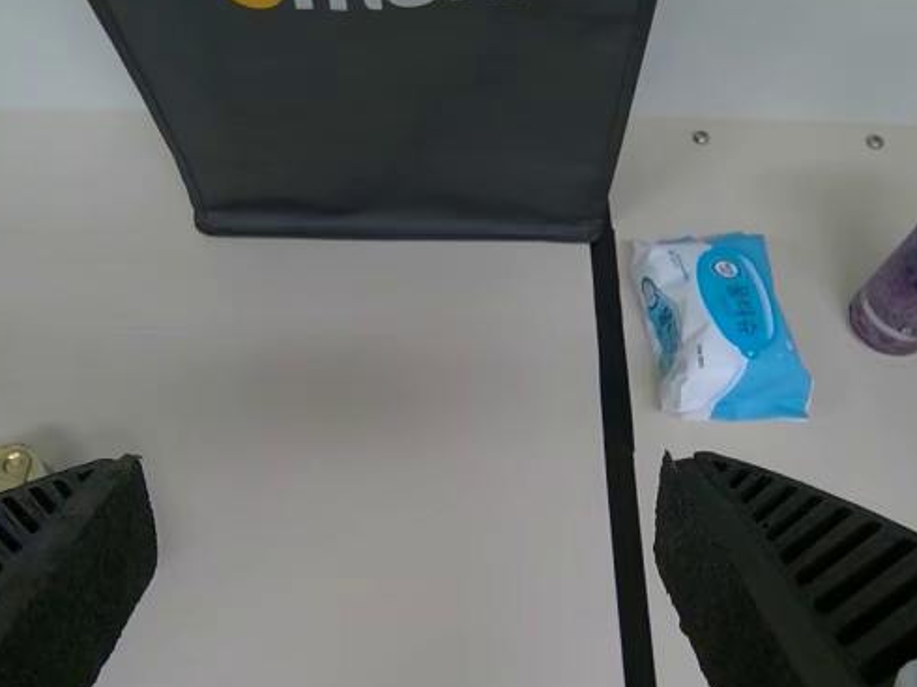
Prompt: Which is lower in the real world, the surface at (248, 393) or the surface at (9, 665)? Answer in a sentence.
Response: Of the surface at (248, 393) and the surface at (9, 665), the surface at (248, 393) is lower.

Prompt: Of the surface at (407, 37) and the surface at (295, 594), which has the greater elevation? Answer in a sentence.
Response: Of the surface at (407, 37) and the surface at (295, 594), the surface at (407, 37) is higher.

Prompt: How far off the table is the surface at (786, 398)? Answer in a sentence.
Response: The surface at (786, 398) is 1.3 inches above the table.

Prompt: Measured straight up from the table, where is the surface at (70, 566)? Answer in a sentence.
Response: The surface at (70, 566) is 13.5 inches above the table.

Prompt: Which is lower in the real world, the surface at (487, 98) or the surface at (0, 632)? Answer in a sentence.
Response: The one that's lower is the surface at (487, 98).

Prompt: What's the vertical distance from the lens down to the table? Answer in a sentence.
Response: The lens's height over the table is 16.9 inches.

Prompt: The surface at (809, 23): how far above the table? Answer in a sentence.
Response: Relative to the table, the height of the surface at (809, 23) is 3.2 inches.

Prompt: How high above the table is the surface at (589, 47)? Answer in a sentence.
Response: Relative to the table, the height of the surface at (589, 47) is 6.1 inches.

